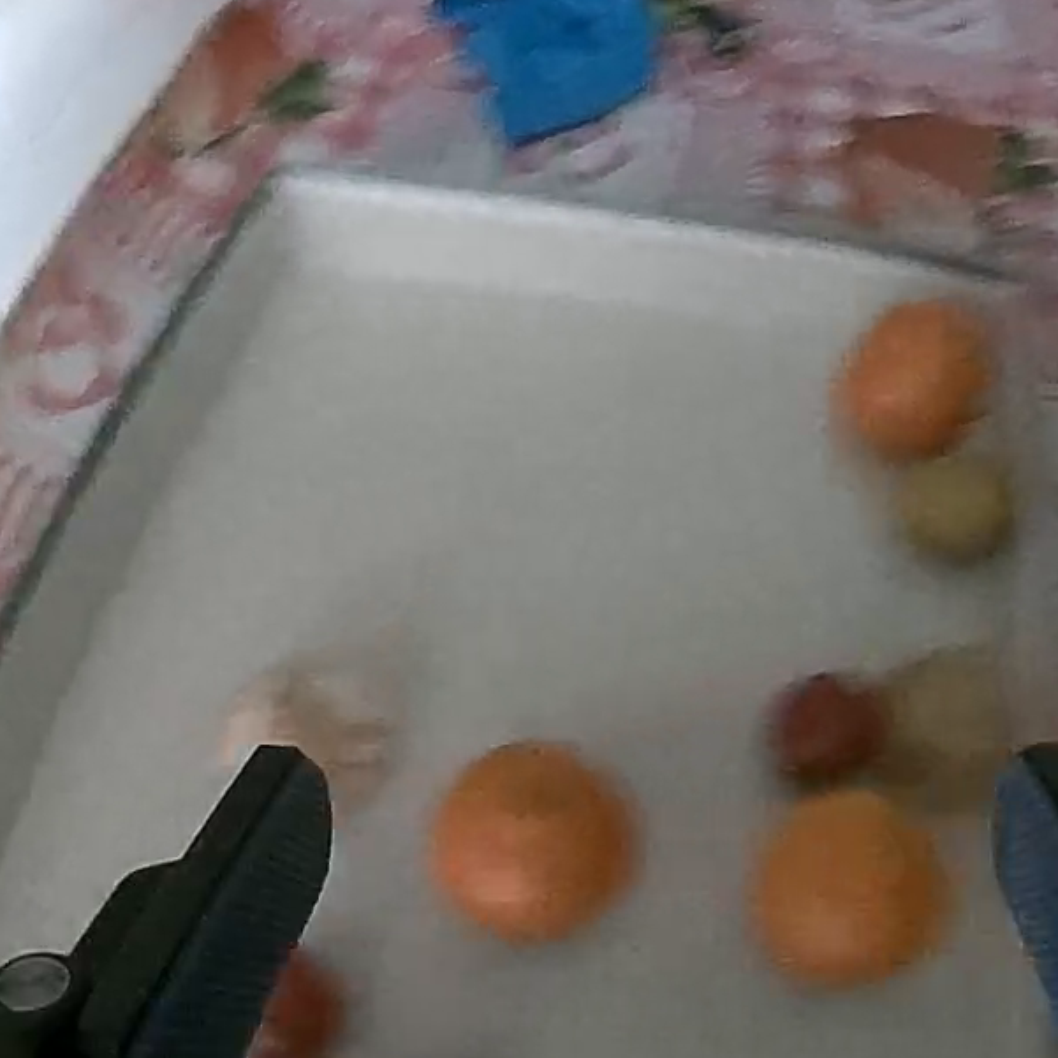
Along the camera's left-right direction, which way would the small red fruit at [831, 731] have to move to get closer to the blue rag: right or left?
left

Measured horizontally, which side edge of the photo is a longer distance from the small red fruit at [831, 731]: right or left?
left

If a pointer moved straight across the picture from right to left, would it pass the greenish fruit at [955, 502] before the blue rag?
yes

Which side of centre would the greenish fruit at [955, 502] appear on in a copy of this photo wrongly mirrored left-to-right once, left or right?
left

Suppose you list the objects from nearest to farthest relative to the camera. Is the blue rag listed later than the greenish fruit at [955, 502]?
yes

